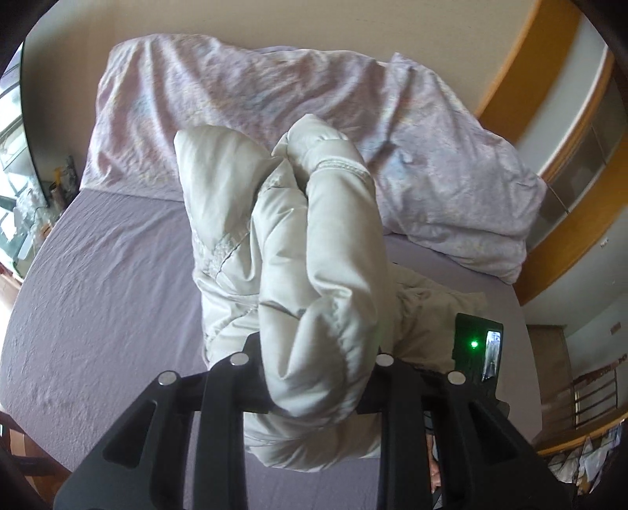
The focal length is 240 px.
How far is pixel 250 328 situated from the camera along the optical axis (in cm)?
12.5

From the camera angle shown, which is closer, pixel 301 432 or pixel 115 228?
pixel 301 432

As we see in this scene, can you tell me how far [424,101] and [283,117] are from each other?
0.892 feet

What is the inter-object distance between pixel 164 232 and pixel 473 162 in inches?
23.11

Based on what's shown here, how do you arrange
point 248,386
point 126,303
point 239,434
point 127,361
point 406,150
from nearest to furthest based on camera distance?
point 239,434
point 248,386
point 127,361
point 126,303
point 406,150

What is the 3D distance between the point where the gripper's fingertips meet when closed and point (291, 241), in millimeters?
51

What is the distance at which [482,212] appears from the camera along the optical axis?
17.23 inches

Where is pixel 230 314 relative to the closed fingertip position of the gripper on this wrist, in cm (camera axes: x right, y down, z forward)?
(-4.7, -0.1, 0.1)

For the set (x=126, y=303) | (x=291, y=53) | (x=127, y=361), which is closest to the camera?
(x=127, y=361)

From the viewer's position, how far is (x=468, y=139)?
38.9 cm

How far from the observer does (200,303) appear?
285mm

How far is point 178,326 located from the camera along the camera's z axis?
0.841 ft

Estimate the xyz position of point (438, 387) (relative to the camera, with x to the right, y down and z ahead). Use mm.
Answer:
(45, 47, 68)

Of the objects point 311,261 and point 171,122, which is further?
point 171,122

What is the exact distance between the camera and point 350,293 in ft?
0.253

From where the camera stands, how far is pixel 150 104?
286 mm

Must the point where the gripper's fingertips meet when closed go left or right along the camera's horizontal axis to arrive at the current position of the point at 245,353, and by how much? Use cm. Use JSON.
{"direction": "left", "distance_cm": 2.5}

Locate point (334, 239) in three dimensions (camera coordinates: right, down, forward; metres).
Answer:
(0.008, -0.006, 0.091)

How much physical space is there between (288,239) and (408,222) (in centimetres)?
43.0

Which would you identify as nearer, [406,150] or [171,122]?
[171,122]

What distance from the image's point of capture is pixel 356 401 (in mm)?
72

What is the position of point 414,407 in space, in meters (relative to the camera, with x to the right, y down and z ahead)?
(0.030, 0.044, 0.056)

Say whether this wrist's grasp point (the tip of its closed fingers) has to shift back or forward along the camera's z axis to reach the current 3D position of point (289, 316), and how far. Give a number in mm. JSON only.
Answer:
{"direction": "back", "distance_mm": 49}

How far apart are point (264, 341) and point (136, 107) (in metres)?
0.473

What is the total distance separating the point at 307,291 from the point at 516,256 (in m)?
0.731

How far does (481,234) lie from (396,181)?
274 mm

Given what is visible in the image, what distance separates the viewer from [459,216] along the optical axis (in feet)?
1.470
